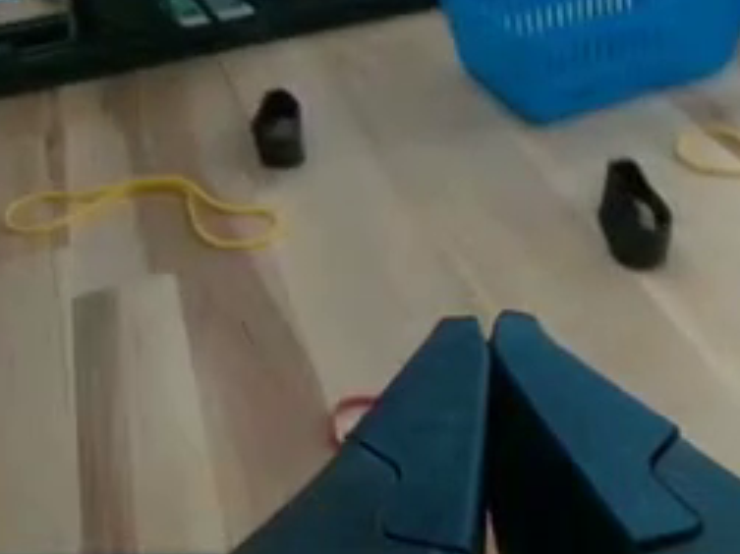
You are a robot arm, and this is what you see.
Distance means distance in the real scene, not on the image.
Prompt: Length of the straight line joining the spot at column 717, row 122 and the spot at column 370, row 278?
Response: approximately 0.203m

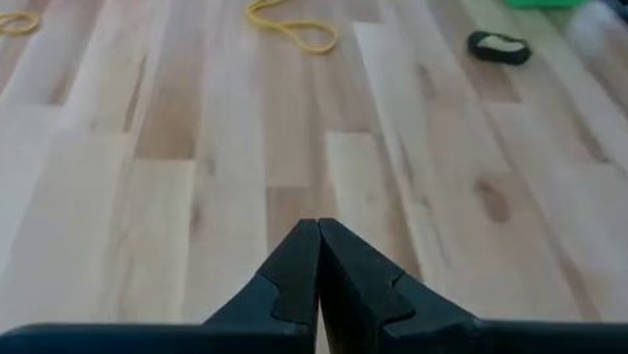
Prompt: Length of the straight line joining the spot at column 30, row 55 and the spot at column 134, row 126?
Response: approximately 0.109m

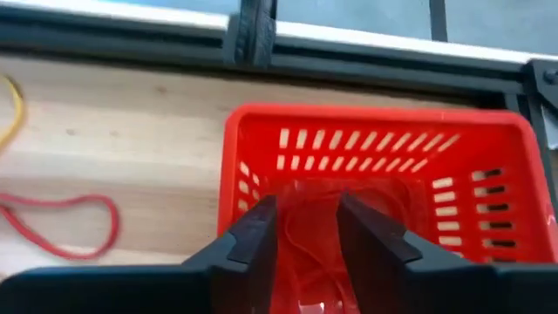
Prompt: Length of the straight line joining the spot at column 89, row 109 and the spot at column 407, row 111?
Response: approximately 0.160m

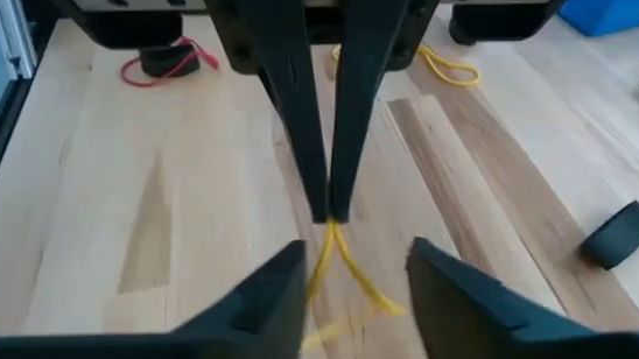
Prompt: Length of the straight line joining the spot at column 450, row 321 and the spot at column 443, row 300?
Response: approximately 0.005m

